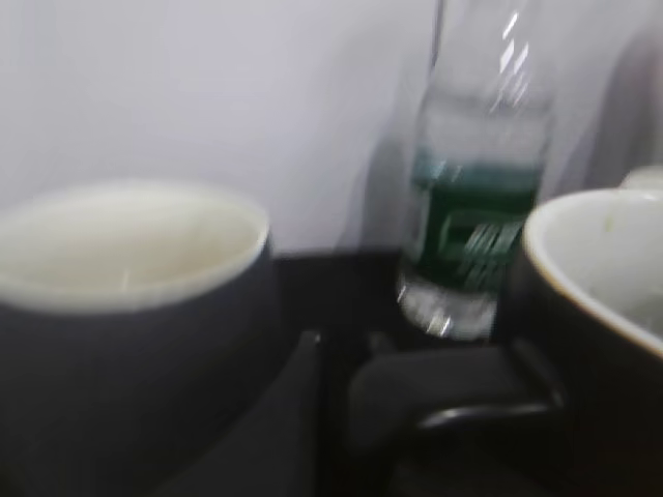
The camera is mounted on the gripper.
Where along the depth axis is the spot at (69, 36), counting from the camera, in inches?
Around 9.1 in.
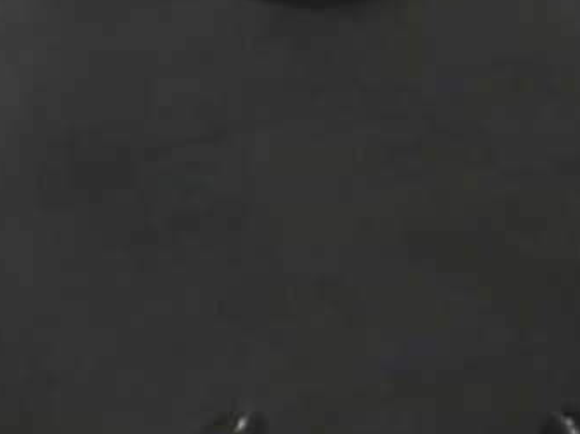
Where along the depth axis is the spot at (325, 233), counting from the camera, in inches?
Around 13.2 in.
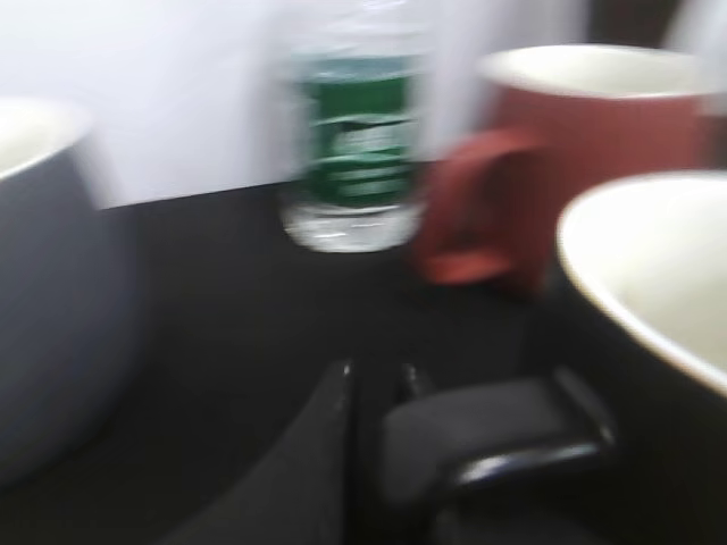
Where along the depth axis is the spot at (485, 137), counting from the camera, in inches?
Around 7.4 in.
